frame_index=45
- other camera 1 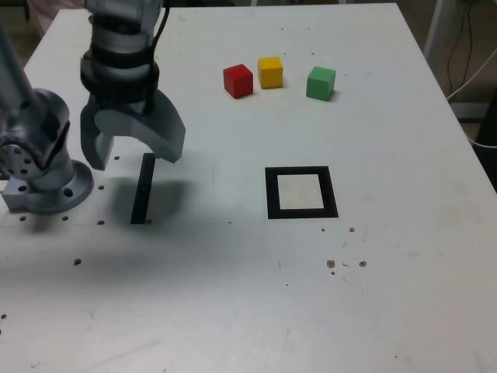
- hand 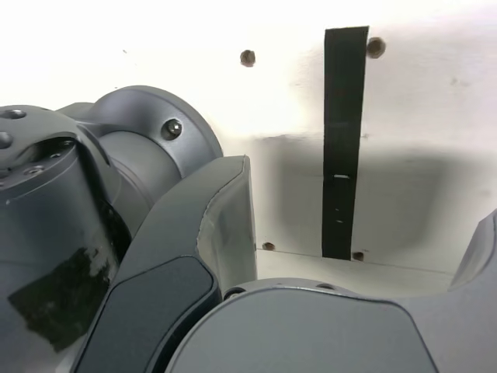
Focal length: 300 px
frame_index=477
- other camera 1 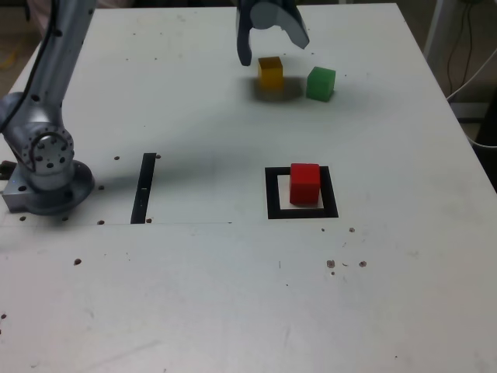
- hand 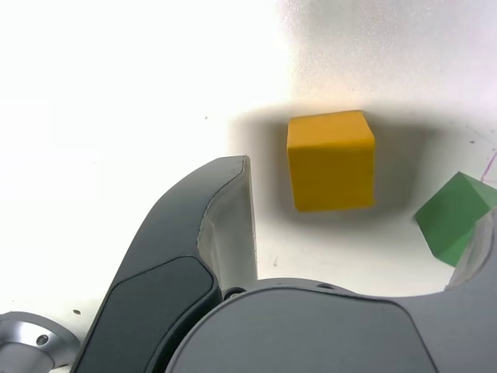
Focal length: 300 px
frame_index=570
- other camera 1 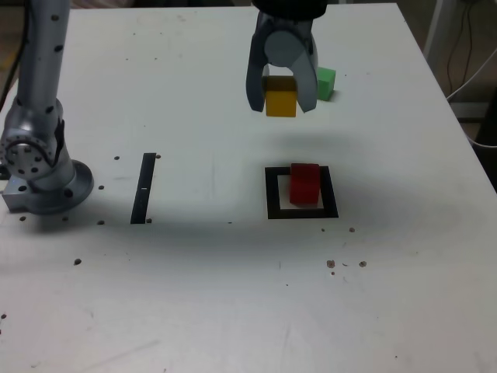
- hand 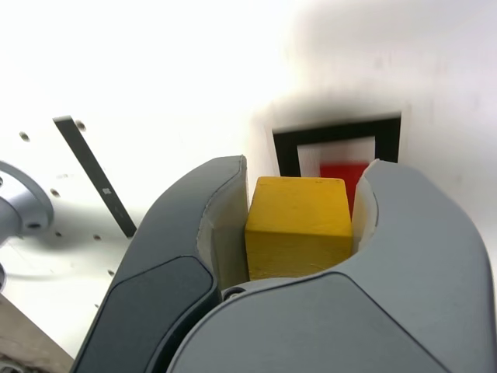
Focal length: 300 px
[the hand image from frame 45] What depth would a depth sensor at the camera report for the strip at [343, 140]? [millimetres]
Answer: 172
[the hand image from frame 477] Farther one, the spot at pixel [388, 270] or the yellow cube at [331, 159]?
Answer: spot at pixel [388, 270]
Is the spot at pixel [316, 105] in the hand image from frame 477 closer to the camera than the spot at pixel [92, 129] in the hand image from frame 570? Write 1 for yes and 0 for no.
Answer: 1
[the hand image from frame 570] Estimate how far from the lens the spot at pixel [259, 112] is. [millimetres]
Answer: 239
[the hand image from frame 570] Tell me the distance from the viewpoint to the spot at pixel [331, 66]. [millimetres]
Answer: 211
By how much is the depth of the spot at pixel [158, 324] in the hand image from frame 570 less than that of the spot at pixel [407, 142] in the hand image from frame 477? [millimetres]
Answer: 114
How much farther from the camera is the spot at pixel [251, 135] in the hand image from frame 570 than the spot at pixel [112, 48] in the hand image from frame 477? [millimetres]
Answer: 82
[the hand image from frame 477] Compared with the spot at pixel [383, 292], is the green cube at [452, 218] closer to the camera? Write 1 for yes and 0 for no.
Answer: 1
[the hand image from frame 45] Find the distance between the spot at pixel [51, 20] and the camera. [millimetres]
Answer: 184
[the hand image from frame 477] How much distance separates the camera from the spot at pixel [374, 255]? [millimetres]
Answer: 228
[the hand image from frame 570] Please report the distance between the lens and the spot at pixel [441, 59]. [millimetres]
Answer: 199
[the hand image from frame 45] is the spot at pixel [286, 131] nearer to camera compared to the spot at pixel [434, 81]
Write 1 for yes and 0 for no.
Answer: 0
